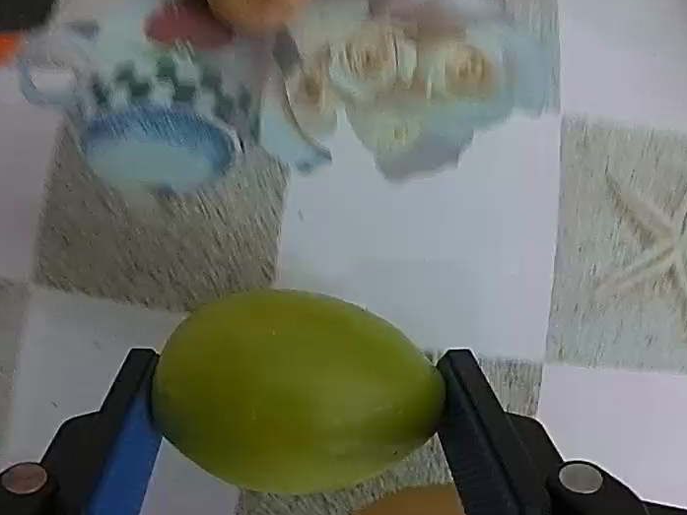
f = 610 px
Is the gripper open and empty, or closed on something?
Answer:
The gripper is closed on something.
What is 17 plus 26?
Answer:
It is 43
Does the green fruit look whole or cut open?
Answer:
The green fruit looks whole.
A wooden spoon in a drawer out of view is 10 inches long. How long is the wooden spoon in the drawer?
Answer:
The wooden spoon is 10 inches long.
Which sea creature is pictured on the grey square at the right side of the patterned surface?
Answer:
A starfish
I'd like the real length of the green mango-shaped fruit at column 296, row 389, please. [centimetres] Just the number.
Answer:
5.2
